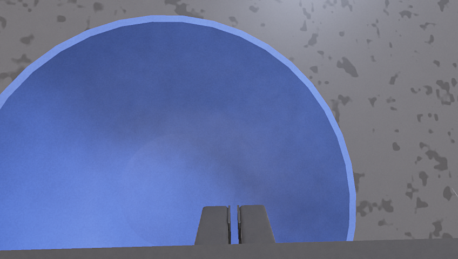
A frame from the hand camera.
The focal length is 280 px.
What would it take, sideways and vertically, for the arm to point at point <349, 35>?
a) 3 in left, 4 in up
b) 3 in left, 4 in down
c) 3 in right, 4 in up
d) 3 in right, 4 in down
c
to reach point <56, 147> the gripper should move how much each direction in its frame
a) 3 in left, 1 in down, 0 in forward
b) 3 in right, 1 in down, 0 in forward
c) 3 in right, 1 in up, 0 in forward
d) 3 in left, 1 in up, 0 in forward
d
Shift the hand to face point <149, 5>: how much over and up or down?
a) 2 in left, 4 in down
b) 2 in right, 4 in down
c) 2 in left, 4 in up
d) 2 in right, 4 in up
c
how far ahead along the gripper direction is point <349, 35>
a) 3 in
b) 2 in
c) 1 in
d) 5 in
a
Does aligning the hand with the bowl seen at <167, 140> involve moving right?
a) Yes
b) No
b
